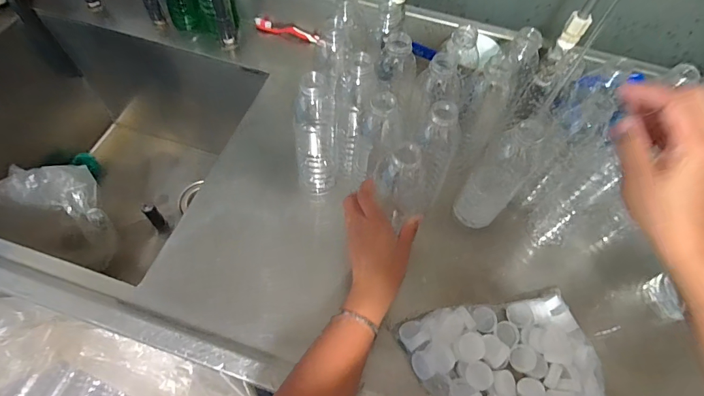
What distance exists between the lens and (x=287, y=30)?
777mm

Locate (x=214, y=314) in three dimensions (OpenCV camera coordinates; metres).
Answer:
(-0.178, 0.151, 0.506)

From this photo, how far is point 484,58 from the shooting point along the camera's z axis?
64.0cm

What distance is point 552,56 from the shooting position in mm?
560

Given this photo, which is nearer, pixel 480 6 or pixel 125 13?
pixel 480 6

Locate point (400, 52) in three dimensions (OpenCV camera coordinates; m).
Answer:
(0.061, -0.181, 0.486)

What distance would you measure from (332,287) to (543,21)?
593 millimetres

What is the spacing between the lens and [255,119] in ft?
2.198

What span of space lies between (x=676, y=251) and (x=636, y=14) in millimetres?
540

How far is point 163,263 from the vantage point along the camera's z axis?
1.740 feet

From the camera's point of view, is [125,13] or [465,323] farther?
[125,13]

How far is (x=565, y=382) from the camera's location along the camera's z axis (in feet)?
1.533

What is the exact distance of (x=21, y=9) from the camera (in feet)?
2.525

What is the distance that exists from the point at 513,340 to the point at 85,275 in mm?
569

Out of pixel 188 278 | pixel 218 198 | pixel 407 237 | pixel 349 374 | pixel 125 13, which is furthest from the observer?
pixel 125 13

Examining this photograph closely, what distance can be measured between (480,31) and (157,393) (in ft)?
2.921

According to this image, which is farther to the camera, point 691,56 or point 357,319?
point 691,56

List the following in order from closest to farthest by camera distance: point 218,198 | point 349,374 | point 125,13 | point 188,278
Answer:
point 349,374, point 188,278, point 218,198, point 125,13

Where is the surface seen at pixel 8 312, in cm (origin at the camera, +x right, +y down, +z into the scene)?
(-63.1, 21.1, 71.8)

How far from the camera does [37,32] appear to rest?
31.91 inches

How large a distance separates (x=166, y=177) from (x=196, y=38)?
1.239 ft

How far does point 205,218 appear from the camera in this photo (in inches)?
22.92
